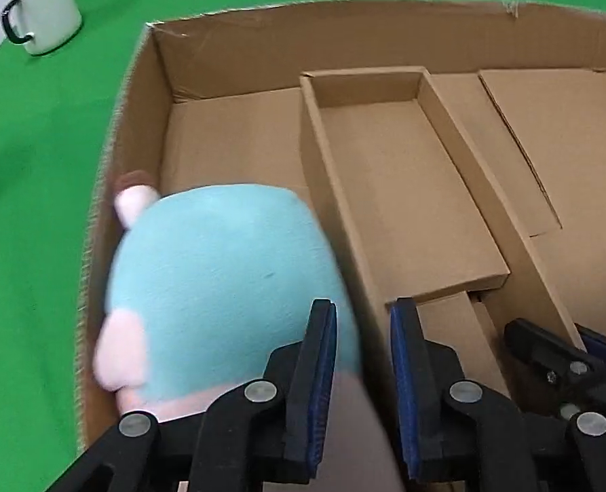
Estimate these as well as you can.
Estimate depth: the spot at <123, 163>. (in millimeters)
Roughly 220 millimeters
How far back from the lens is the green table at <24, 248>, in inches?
Roughly 11.3 inches
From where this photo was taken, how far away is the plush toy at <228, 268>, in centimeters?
Roughly 14.0 centimeters
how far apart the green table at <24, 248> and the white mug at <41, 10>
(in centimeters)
Roughly 32.6 centimeters
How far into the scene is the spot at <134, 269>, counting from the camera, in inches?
Roughly 5.8 inches
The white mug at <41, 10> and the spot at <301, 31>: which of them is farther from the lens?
The white mug at <41, 10>
